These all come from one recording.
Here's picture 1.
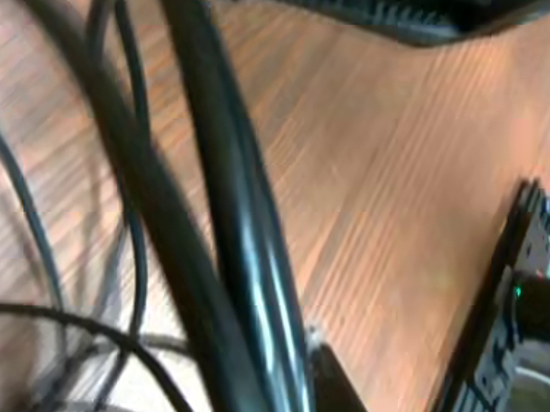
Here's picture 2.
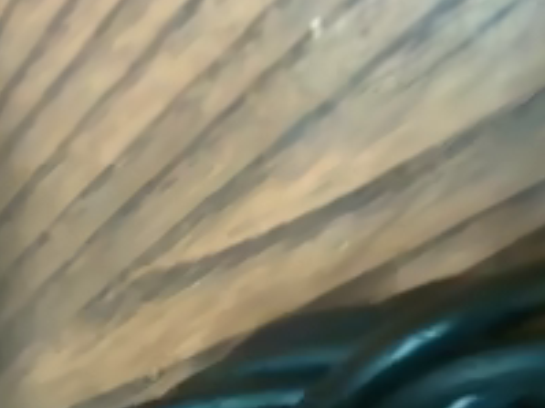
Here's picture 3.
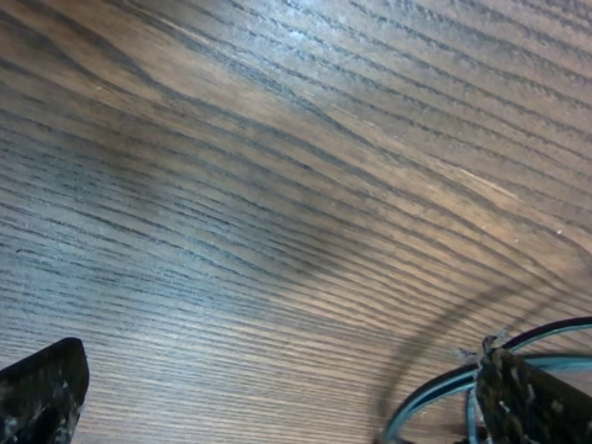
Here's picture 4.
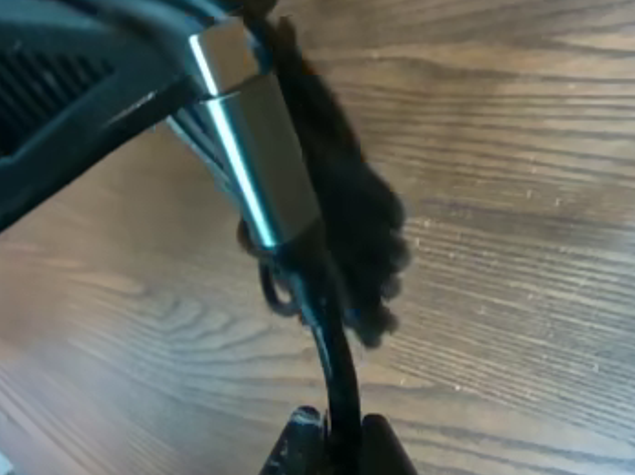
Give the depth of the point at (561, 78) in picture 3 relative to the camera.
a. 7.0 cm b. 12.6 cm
b. 12.6 cm
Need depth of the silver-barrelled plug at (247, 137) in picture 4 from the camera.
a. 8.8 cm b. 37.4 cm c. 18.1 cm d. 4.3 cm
a. 8.8 cm
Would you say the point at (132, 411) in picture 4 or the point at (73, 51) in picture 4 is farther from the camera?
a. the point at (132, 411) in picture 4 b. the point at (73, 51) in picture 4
a. the point at (132, 411) in picture 4
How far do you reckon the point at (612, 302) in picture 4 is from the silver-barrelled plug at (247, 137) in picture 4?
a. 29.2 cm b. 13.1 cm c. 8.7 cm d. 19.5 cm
d. 19.5 cm
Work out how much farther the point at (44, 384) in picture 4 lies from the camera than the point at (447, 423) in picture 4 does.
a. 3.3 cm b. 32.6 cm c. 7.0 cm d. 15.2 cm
b. 32.6 cm
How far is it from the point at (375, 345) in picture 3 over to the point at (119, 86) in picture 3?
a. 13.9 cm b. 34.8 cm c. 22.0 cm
a. 13.9 cm
